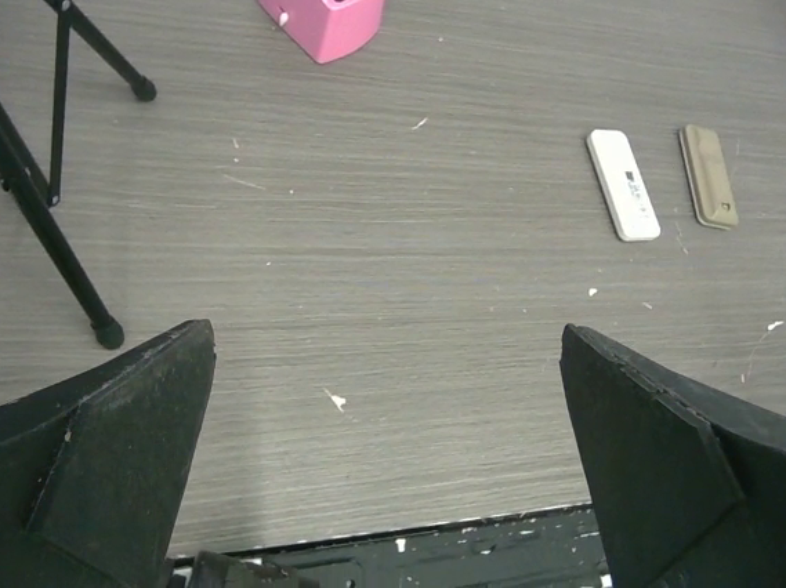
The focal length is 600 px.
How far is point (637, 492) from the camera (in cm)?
10.2
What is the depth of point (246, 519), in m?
0.422
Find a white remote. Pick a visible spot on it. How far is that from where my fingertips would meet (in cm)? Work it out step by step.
Where the fingertips would meet: pixel (383, 332), depth ≈ 14.9 cm
White remote: pixel (626, 195), depth ≈ 64.0 cm
Ahead = object depth − fingertip depth = 64.0 − 14.9 = 49.1 cm
Right of the fingertips ≈ 25.0 cm
Down from the fingertips ≈ -8.6 cm
Distance = √(ahead² + right² + down²) = √(49.1² + 25.0² + (-8.6)²) = 55.8 cm
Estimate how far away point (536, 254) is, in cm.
59.0
